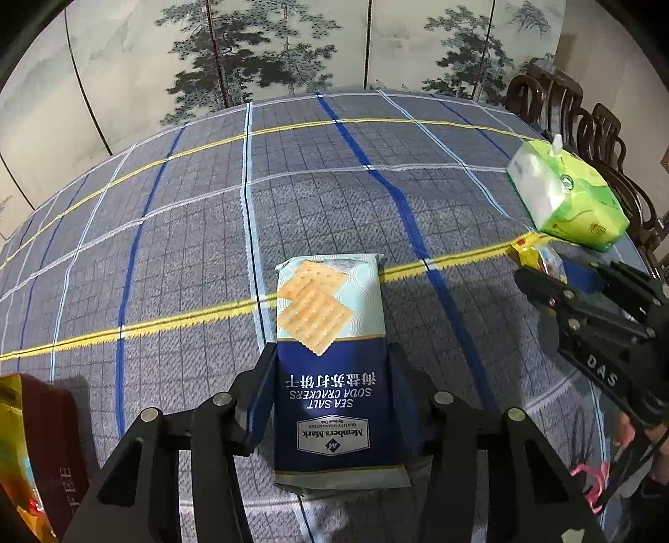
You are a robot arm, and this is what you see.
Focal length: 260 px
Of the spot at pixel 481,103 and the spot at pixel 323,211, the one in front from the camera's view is the spot at pixel 323,211.
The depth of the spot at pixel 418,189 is 7.6 in.
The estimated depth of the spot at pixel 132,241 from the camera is 6.7 in.
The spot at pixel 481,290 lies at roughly 5.7 in from the camera.
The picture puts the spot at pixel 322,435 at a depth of 3.6 in.
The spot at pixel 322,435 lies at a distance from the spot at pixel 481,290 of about 5.0 in.
